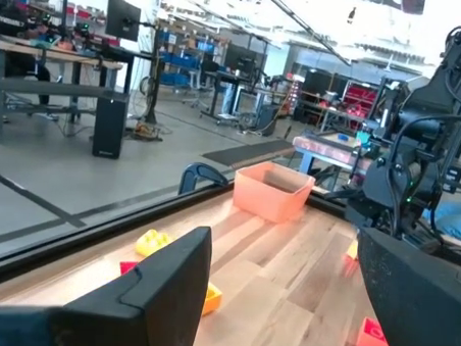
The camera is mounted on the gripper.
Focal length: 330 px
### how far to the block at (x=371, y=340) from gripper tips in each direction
right 11.0 cm, down 22.4 cm and forward 18.4 cm

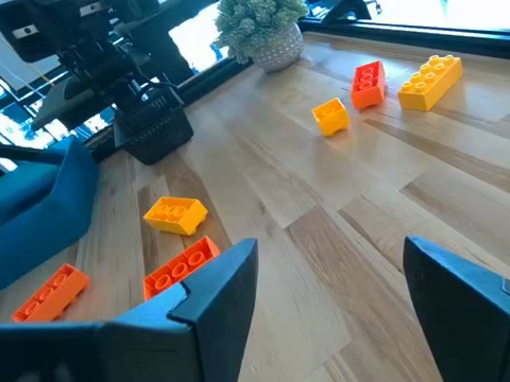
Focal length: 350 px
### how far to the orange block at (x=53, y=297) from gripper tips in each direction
left 25.3 cm, down 15.9 cm and forward 17.9 cm

